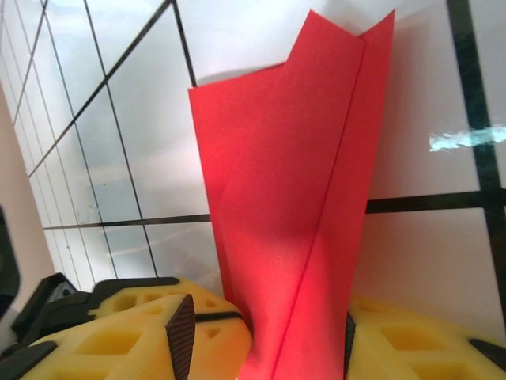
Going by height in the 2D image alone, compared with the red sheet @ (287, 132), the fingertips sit lower.
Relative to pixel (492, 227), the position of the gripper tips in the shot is lower.
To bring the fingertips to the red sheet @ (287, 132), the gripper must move 0.8 centimetres to the right, 4.7 centimetres up and 2.4 centimetres forward.
